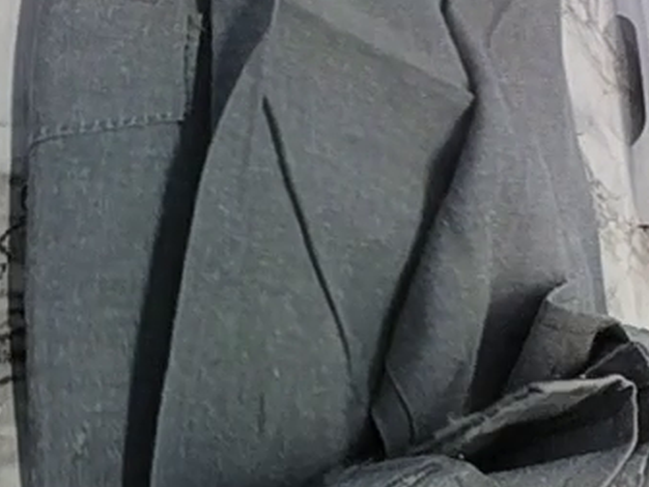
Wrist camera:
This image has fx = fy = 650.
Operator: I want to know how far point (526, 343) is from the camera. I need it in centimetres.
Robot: Roughly 19.8 centimetres.
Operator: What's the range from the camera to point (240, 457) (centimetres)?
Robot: Roughly 12.2 centimetres.
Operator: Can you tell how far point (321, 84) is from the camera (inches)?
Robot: Roughly 6.1 inches.
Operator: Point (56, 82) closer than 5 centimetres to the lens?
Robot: No.
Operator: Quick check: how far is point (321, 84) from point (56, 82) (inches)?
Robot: Roughly 2.6 inches.
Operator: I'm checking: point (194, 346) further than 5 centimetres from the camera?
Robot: Yes.
